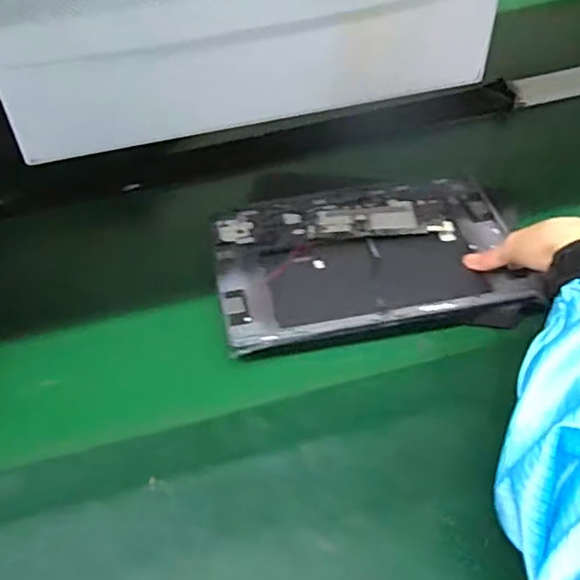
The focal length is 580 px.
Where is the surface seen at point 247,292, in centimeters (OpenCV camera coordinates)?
(-3.7, 0.4, 49.2)

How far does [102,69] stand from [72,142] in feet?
0.23

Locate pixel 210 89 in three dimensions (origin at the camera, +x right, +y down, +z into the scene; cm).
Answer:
(-7.4, -17.8, 54.7)

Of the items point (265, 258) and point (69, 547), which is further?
point (265, 258)

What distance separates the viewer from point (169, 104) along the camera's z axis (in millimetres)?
538

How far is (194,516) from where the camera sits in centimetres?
39.2

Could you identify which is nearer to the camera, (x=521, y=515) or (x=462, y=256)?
(x=521, y=515)

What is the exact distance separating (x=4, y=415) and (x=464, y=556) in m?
0.35

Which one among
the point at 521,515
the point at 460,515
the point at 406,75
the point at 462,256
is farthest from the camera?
the point at 406,75

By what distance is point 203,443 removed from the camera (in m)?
0.42

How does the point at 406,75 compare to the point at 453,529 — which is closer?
the point at 453,529

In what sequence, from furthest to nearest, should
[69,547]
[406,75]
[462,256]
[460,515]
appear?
[406,75] > [462,256] > [460,515] > [69,547]

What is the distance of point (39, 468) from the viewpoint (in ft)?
1.28

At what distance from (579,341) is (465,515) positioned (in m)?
0.15

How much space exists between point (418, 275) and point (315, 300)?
0.09 m

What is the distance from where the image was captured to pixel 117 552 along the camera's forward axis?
0.37 m

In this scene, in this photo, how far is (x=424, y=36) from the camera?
0.56m

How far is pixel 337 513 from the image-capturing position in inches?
15.94

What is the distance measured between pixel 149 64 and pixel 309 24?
14.5cm

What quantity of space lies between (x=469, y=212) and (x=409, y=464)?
0.788ft

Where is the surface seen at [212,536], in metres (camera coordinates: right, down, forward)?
(-0.055, 0.175, 0.388)

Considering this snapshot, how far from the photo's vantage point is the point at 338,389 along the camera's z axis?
1.496ft

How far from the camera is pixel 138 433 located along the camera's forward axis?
417 millimetres
